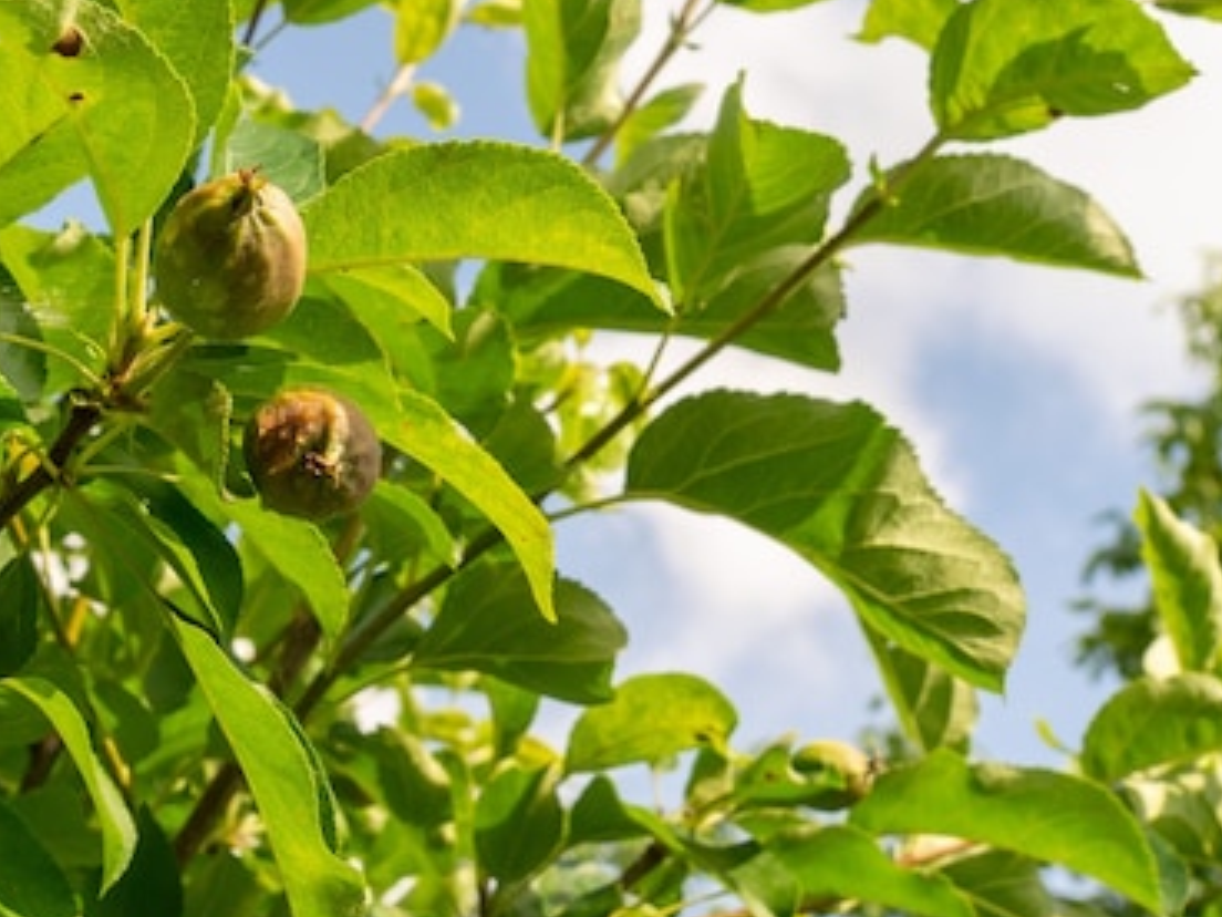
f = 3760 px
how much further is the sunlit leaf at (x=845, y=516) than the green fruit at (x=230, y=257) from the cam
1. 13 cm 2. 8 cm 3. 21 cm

3

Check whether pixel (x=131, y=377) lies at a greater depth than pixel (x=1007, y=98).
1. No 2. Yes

1

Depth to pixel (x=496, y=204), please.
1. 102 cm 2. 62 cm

2

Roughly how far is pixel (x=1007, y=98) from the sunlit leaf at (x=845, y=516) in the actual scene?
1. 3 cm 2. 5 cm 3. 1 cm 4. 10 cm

4

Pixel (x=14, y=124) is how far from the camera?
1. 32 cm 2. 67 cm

2

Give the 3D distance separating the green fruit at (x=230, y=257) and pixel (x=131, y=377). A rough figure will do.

6 cm

